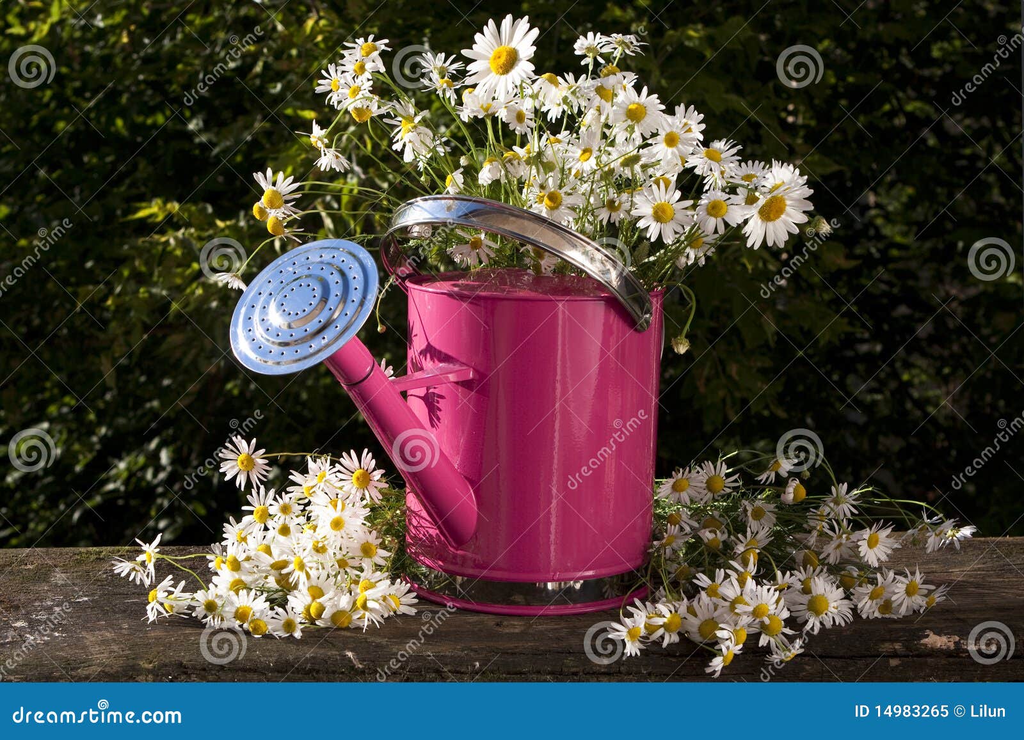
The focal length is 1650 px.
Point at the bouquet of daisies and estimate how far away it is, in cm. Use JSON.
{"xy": [539, 155], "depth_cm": 103.7}
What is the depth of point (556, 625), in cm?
103.9
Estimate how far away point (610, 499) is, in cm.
105.3
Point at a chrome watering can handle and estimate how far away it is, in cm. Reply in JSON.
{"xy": [518, 233], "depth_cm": 98.4}
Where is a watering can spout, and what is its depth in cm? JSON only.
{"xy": [327, 332], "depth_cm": 96.5}
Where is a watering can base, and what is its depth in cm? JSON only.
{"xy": [527, 593], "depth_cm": 105.4}
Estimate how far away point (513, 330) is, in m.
1.023
